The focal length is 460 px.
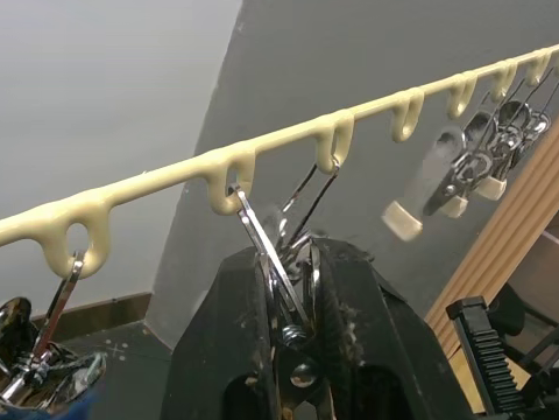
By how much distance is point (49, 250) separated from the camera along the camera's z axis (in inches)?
3.50

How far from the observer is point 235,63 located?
92.2cm

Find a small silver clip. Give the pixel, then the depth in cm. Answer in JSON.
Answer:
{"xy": [284, 305], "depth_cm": 8.7}

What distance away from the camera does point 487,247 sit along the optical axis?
0.45 m

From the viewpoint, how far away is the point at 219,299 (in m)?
0.08

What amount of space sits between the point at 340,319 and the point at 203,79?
92.5 centimetres

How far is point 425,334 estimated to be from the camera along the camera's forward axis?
7.2cm

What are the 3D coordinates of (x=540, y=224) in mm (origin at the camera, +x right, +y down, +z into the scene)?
(242, 14, 430)

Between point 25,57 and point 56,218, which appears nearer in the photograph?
point 56,218

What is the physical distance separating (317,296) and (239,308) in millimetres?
17

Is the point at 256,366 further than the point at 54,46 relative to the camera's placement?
No

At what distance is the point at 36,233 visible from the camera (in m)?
0.09

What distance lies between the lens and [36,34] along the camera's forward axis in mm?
688

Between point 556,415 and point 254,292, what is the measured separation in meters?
0.12

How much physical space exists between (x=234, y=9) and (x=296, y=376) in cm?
91.9

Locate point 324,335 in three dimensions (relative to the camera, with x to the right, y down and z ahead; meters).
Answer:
(0.008, 0.021, 0.077)

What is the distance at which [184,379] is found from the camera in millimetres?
64

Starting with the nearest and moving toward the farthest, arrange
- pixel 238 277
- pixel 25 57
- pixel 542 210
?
pixel 238 277 < pixel 542 210 < pixel 25 57
